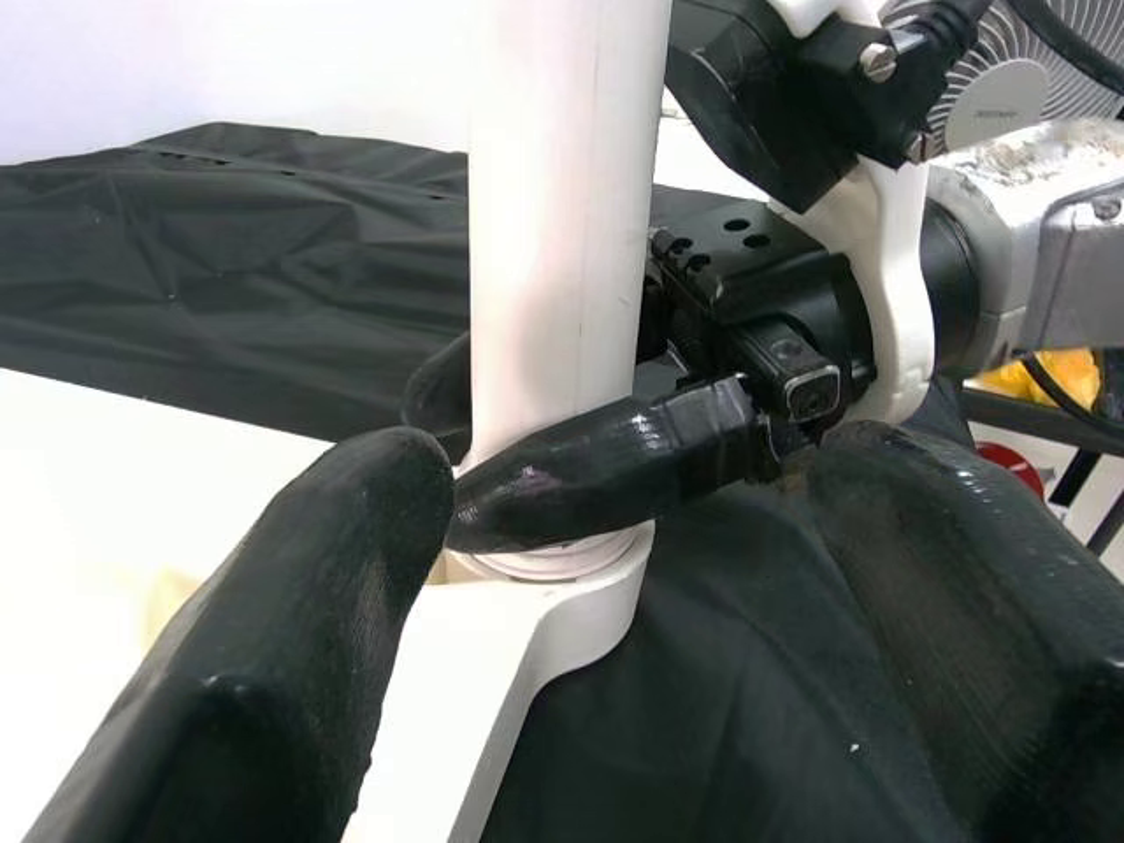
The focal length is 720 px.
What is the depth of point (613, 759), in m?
0.174
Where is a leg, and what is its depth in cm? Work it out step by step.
Pixel: (562, 229)
Edges: (471, 231), (644, 235)
Size in pixels = √((644 − 471)² + (235 − 231)²) = 173 px
True size ≈ 3.7 cm
Depth = focal length × true size ÷ size in pixels = 720 × 3.7 ÷ 173 = 15.4 cm
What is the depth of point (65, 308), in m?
0.336
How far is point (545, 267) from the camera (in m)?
0.144
